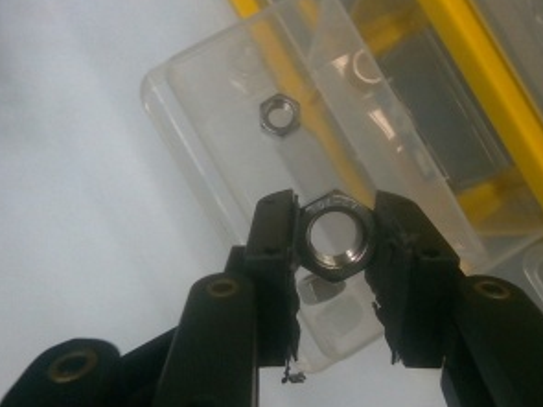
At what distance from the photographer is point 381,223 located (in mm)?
90

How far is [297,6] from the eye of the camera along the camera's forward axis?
14.9 centimetres

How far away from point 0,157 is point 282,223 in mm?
323

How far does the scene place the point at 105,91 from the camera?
33.4 centimetres

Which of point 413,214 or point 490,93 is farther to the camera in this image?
point 490,93

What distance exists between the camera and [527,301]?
67mm

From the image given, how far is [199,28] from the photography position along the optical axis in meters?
0.342

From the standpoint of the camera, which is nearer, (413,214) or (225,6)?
(413,214)

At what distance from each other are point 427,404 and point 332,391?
0.274ft

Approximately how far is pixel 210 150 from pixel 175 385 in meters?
0.096

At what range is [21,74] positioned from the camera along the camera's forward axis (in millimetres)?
331

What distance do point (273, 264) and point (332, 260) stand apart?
0.019 m

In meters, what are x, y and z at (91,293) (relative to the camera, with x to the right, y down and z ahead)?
(-0.141, 0.071, 0.321)

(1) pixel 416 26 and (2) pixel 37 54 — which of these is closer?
(1) pixel 416 26

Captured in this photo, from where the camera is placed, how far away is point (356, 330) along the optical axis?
0.133m

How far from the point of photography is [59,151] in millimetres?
328

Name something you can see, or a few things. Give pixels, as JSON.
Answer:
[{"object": "steel hex nut", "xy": [339, 238]}]

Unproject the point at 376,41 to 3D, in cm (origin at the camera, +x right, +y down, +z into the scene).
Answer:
(6.0, -9.2, 22.4)
